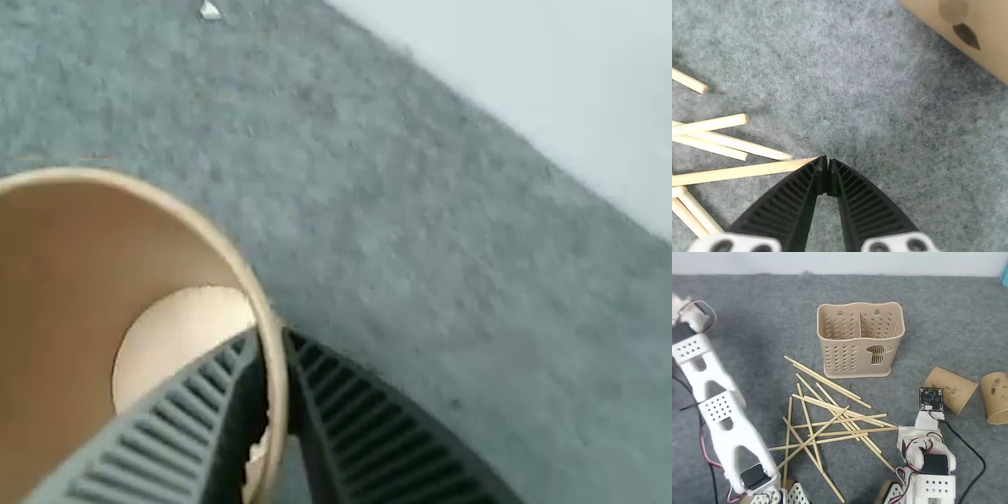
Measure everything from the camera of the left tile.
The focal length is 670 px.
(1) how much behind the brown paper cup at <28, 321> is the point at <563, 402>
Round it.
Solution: 3 inches
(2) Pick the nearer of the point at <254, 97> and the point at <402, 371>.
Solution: the point at <402, 371>
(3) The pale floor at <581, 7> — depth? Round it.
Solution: 10 inches
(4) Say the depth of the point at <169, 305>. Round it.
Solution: 7 inches
